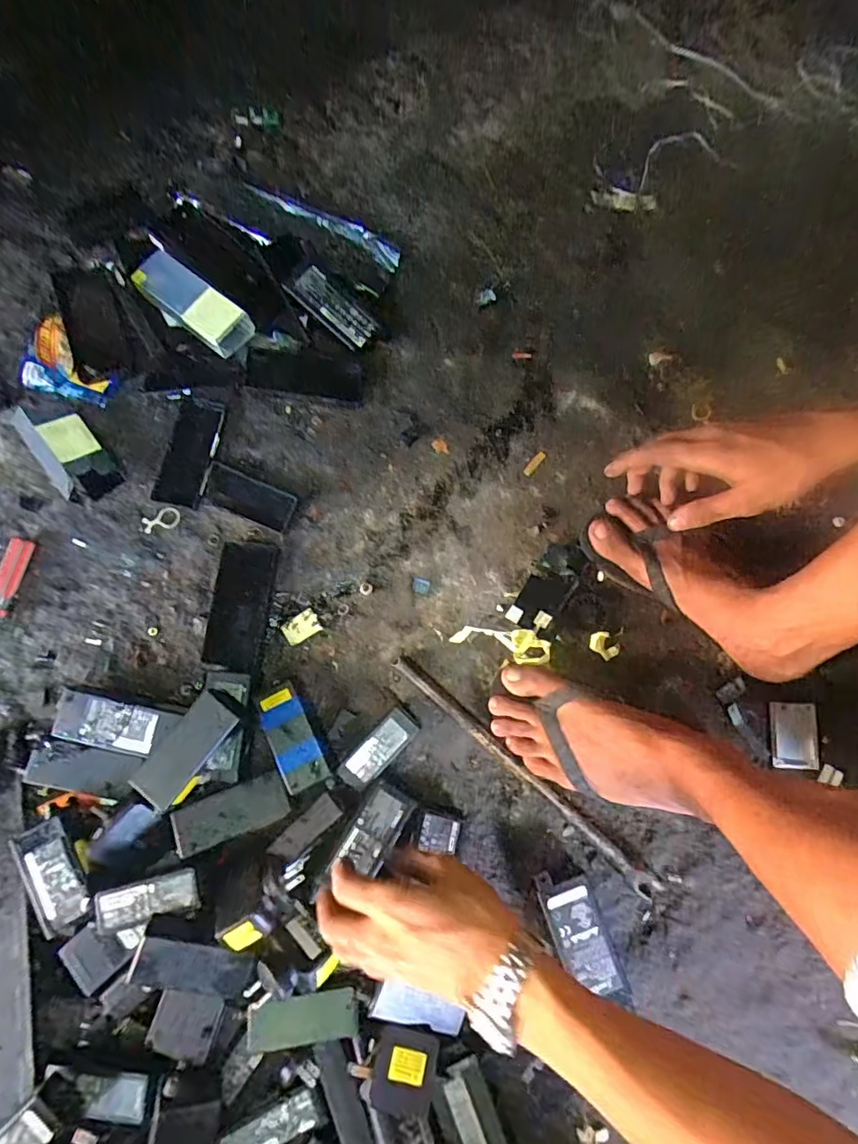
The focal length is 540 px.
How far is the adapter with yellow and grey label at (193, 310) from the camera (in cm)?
61.5
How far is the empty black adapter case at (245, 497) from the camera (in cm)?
60.0
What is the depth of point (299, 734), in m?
0.52
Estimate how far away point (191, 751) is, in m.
0.50
